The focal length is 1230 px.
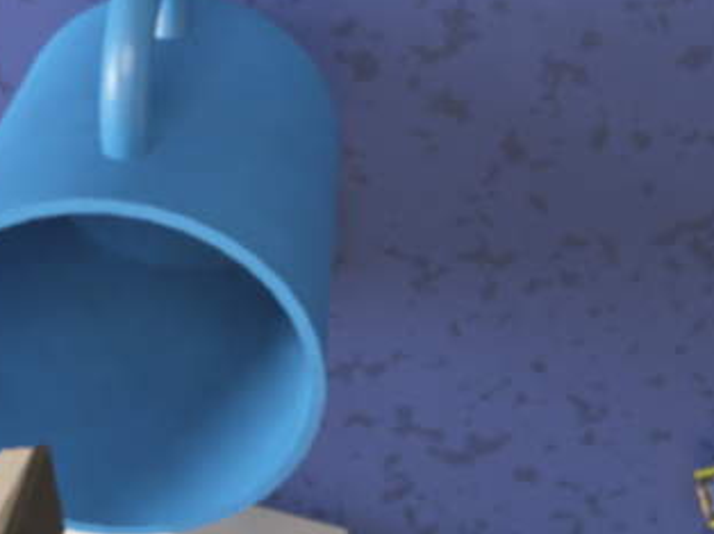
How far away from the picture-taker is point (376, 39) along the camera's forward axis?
0.332 m

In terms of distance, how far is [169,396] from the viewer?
32.2 cm

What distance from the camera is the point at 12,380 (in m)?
0.304

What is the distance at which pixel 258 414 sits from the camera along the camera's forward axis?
300 millimetres

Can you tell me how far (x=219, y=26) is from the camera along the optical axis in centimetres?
31.2

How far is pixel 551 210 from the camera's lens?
362mm

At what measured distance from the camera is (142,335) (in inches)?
13.45

